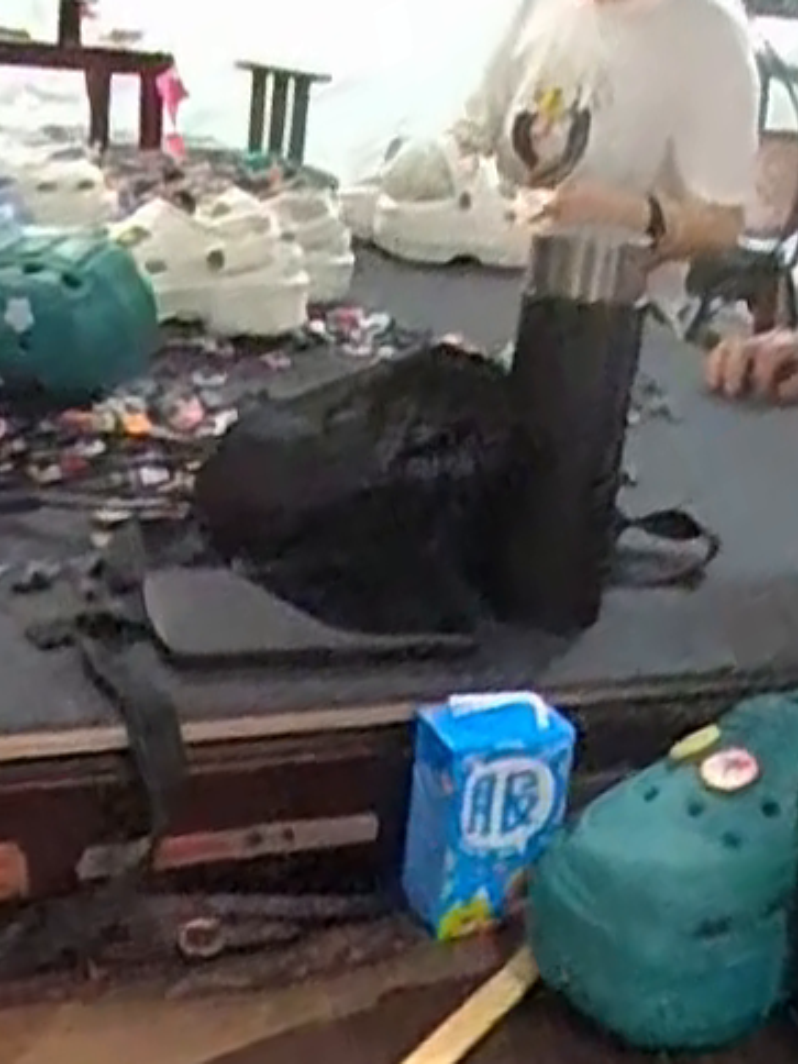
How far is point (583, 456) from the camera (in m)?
0.800
